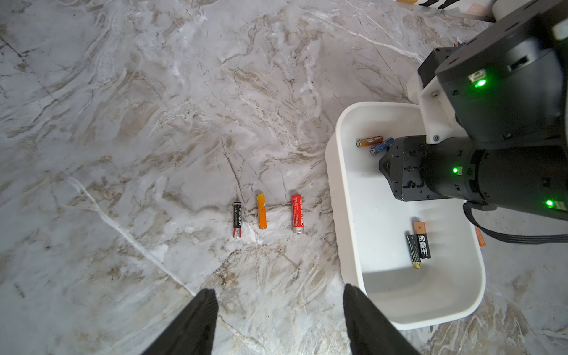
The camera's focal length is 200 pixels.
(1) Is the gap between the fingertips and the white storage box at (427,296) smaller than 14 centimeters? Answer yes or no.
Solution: no
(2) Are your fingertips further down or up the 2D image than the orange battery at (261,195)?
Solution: down
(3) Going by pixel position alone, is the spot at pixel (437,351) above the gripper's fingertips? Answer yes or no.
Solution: no
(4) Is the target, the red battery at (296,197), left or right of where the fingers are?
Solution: right
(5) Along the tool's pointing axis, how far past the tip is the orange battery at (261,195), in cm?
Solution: 16.5 centimeters
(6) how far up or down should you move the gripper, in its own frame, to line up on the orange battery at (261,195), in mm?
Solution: 42 millimeters down
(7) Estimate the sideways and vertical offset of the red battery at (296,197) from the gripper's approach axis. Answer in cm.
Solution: 2.1 centimeters to the right, 4.6 centimeters down
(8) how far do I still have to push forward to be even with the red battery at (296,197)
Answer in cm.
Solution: 16.7 centimeters
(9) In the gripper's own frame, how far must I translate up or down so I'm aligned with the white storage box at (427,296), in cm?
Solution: 15.0 centimeters down
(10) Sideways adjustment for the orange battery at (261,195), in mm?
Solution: 25 millimeters to the left
